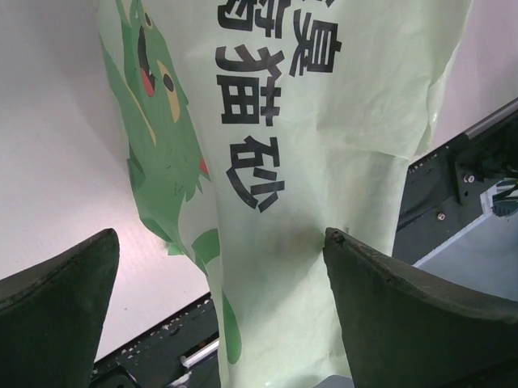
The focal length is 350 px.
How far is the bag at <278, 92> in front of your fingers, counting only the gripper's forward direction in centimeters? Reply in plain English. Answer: 2.6cm.
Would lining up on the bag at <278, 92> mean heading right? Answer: yes
